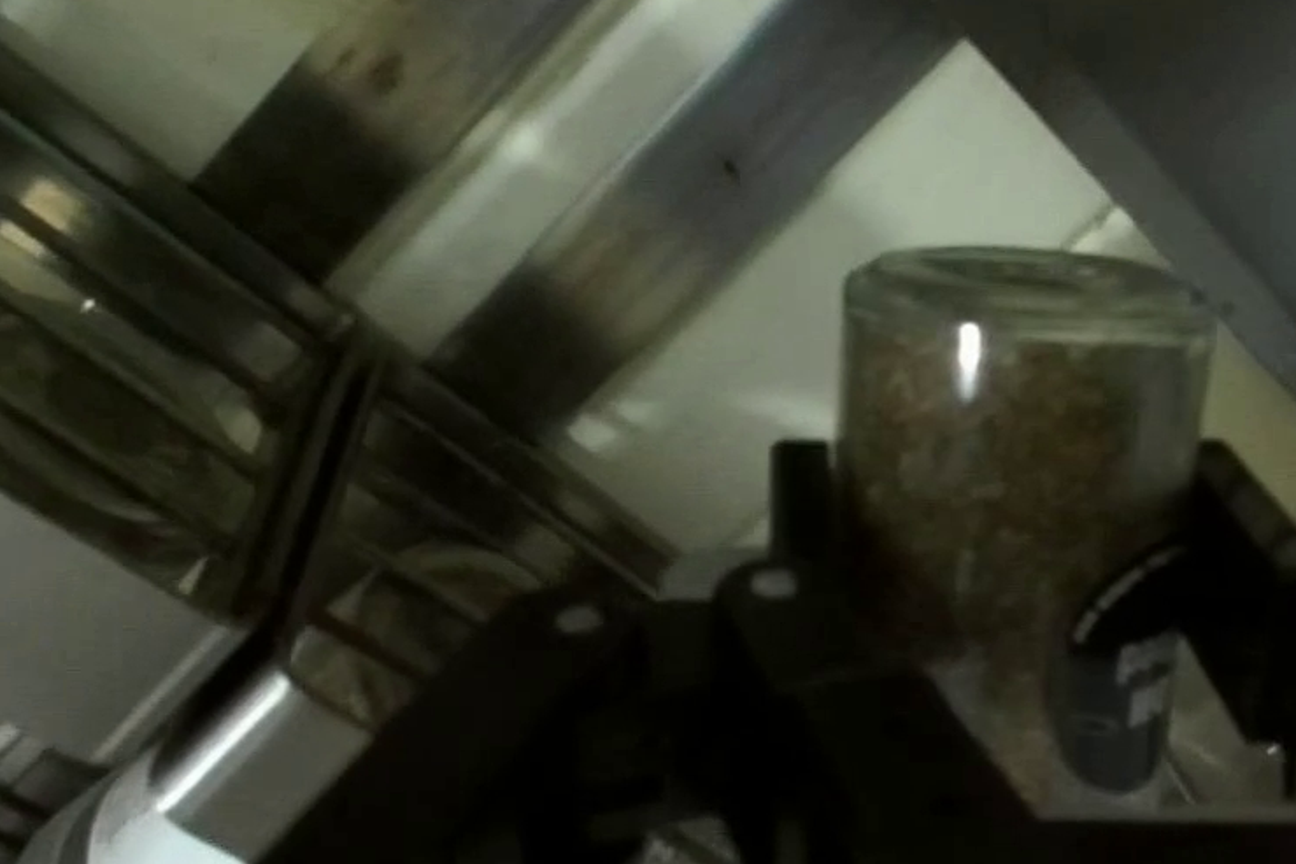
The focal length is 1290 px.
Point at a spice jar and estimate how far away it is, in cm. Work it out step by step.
Pixel: (1025, 353)
Opposite edges: (846, 502), (1152, 544)
Apparent size = √((1152 - 846)² + (544 - 502)²) = 309 px
Physical size ≈ 3.2 cm
Depth = focal length · physical size / apparent size = 1290 · 3.2 / 309 = 13.4 cm
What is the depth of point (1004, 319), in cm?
12.9
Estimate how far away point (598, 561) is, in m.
0.216
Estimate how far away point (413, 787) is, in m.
0.093
